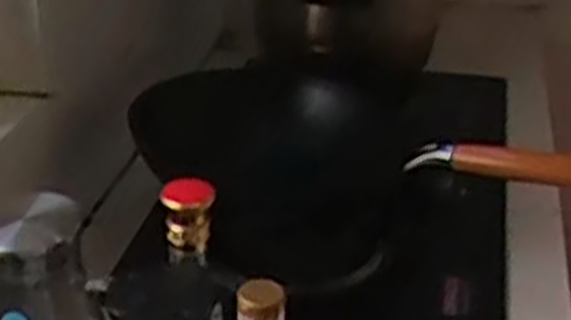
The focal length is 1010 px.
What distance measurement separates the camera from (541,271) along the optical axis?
118.3 cm

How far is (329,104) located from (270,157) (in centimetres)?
8.8

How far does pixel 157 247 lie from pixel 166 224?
2.8cm

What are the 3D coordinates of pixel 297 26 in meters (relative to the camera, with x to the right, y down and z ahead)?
(0.015, -0.169, 1.286)

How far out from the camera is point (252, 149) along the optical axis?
113.2 cm

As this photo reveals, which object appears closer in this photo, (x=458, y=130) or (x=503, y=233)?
(x=503, y=233)

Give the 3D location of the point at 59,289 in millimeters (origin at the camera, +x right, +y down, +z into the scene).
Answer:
(-178, 102, 790)

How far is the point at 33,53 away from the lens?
1.02 m

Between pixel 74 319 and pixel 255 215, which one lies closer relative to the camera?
pixel 74 319

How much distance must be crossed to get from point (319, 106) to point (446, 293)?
244 mm

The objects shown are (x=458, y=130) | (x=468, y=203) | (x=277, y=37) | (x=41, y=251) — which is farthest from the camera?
(x=458, y=130)

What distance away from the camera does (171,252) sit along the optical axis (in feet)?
2.67

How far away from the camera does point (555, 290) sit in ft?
3.95

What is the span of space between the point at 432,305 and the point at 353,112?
8.84 inches

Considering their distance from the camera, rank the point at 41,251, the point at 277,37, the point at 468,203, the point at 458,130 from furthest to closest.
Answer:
the point at 458,130 → the point at 277,37 → the point at 468,203 → the point at 41,251

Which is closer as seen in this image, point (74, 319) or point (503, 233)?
point (74, 319)

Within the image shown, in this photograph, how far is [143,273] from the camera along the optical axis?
753 millimetres

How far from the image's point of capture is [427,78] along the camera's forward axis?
142.3 centimetres

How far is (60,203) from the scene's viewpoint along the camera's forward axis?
0.79 metres

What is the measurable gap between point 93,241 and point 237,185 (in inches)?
8.94

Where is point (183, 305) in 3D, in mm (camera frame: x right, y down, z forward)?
(-75, 107, 744)

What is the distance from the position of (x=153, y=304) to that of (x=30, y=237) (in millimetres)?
114

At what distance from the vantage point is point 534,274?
118.3 cm
